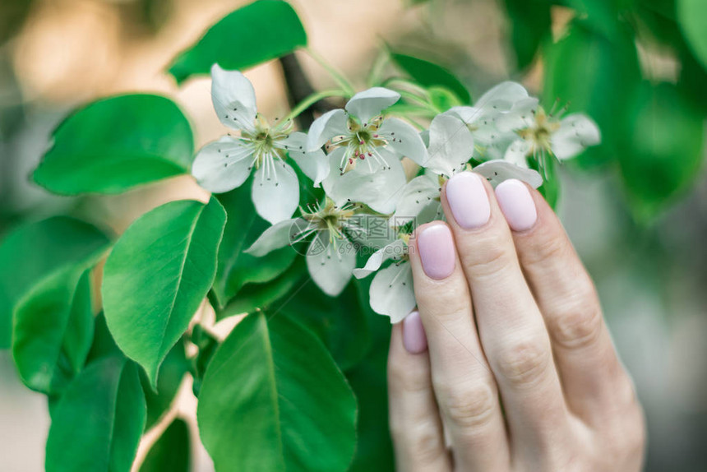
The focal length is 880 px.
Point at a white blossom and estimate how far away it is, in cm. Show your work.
Location: (256, 151)
Edges: (211, 67), (295, 209)
Size in the image = sqrt((295 - 211)^2 + (209 - 67)^2) = 165 px
Real size: about 3.9 cm
Distance from the camera = focal length * real size / size in the image = 880 * 3.9 / 165 = 20.8 cm
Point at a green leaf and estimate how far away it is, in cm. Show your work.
Location: (161, 278)
Edges: (128, 355), (194, 201)
Size in the image = sqrt((194 - 128)^2 + (355 - 201)^2) = 168 px
Real size: about 3.7 cm
Distance from the camera = focal length * real size / size in the image = 880 * 3.7 / 168 = 19.4 cm
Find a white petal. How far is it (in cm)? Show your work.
Location: (367, 182)
Edges: (322, 183), (404, 182)
Size in the image = sqrt((404 - 322)^2 + (183 - 182)^2) = 82 px
Real size: about 1.9 cm
Distance from the camera = focal length * real size / size in the image = 880 * 1.9 / 82 = 20.4 cm
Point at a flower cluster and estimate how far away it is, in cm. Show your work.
Location: (376, 173)
Edges: (205, 187), (597, 141)
Size in the image = sqrt((597 - 205)^2 + (187 - 141)^2) = 395 px
Real size: about 9.3 cm
Distance from the camera = focal length * real size / size in the image = 880 * 9.3 / 395 = 20.7 cm
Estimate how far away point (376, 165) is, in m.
0.203
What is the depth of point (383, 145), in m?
0.205
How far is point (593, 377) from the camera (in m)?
0.252
